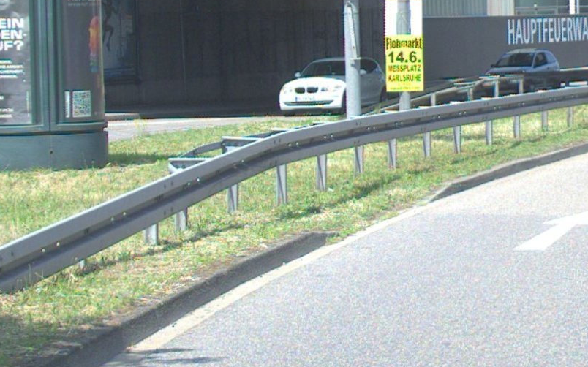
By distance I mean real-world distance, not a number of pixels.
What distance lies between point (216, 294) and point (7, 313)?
2.24 meters

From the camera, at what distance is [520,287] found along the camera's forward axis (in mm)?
16843

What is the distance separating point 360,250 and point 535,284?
2.93 meters

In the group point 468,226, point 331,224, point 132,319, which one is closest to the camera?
point 132,319

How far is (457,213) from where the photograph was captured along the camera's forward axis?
2452 cm

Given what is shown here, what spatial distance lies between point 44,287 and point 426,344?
2.52m

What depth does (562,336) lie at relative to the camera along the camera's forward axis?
13922 mm

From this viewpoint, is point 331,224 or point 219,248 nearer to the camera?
point 219,248

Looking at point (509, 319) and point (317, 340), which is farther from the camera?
point (509, 319)

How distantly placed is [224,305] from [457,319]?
1555 mm

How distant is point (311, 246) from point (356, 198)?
5.74 meters

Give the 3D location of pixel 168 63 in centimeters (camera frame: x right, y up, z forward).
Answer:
(-369, 349, 7377)

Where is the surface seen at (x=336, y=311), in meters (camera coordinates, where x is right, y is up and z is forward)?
(0.25, -0.78, 15.30)

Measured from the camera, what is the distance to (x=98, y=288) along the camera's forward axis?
14979mm

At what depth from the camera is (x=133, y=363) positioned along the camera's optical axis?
41.5 feet

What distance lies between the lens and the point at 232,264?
55.4ft

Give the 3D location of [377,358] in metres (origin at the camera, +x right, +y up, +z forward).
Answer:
(0.43, -0.90, 12.93)

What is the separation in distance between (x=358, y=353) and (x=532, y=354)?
0.91 metres

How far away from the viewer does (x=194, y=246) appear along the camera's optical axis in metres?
18.3

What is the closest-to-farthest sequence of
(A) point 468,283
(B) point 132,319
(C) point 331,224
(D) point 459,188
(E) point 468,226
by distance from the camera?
(B) point 132,319 < (A) point 468,283 < (C) point 331,224 < (E) point 468,226 < (D) point 459,188

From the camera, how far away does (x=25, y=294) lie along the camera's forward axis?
46.6ft

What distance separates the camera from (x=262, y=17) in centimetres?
7951

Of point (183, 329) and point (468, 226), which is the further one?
point (468, 226)
